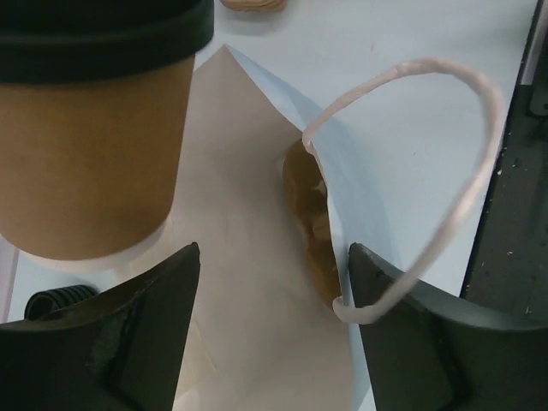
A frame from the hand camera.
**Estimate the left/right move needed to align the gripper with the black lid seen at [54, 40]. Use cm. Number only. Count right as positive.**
-4.3

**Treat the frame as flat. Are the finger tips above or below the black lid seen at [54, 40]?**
below

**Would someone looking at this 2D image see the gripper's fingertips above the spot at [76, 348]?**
yes

